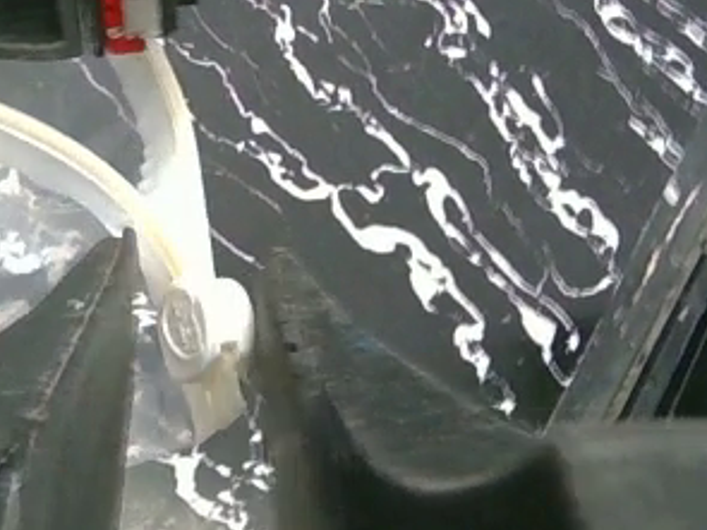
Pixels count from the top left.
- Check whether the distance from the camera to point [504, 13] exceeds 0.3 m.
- Yes
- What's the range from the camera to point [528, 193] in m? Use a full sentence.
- Judging by eye, point [528, 193] is 0.473 m from the camera.
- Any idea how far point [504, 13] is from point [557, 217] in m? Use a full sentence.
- From point [504, 13] to point [557, 217] it is 0.122 m.
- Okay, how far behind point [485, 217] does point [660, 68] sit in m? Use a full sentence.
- Point [660, 68] is more remote from the camera than point [485, 217] by 0.135 m.
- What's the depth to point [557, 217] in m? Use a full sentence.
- Looking through the camera, point [557, 217] is about 0.478 m away.
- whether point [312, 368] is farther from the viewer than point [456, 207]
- No
